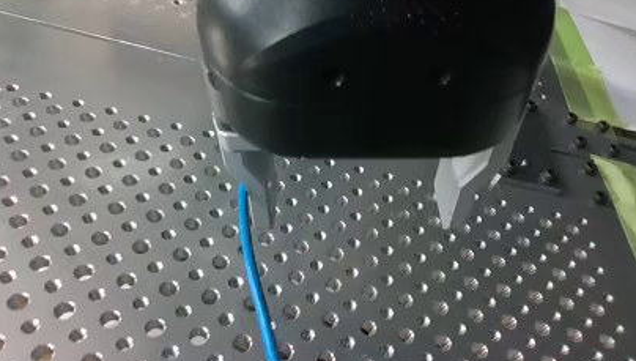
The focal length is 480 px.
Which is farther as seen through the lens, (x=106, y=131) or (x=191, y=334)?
(x=106, y=131)

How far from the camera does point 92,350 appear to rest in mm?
205

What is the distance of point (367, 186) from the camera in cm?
30.4

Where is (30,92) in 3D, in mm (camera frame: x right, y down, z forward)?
(-175, -54, 296)

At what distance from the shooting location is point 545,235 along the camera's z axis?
0.309 metres

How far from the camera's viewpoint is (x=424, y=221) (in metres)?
0.295

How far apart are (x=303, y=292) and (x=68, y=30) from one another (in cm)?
25.4

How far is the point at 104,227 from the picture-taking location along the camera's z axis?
9.65 inches

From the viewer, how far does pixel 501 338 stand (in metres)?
0.252

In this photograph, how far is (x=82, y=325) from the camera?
0.692ft

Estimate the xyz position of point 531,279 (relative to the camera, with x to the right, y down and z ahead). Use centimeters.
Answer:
(12.7, 5.9, 28.3)

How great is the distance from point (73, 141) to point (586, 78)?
1.459 feet

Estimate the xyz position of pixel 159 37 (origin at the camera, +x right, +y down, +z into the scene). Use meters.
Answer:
(-0.117, -0.106, 0.360)

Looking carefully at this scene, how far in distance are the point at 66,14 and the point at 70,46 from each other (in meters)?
0.039

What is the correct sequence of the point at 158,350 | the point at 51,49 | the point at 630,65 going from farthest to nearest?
1. the point at 630,65
2. the point at 51,49
3. the point at 158,350

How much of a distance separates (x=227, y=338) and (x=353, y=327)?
0.204 ft

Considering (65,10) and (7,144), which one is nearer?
(7,144)

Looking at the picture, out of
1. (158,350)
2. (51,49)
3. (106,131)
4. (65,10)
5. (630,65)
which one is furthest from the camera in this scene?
(630,65)

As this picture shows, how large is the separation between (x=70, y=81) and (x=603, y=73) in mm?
473

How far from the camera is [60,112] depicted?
0.953 ft

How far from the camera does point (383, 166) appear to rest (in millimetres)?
320

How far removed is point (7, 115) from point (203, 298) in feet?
0.534

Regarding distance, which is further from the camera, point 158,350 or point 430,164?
point 430,164
